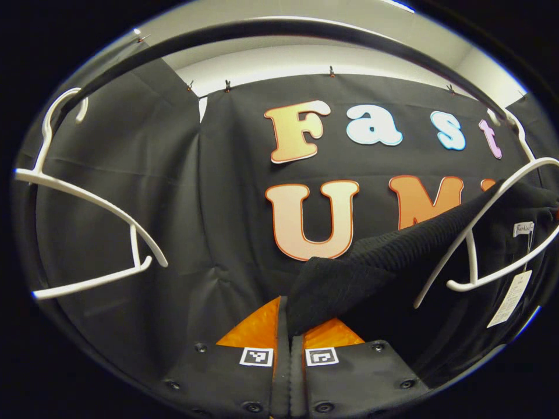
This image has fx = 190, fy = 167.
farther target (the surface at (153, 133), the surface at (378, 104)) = surface at (378, 104)
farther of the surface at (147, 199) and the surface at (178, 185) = surface at (178, 185)
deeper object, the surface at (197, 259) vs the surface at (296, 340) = surface at (197, 259)
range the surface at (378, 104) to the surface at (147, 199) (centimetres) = 99.9
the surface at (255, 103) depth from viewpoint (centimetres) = 78.2
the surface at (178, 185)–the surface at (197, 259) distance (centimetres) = 31.5
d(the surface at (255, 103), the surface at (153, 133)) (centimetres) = 51.6
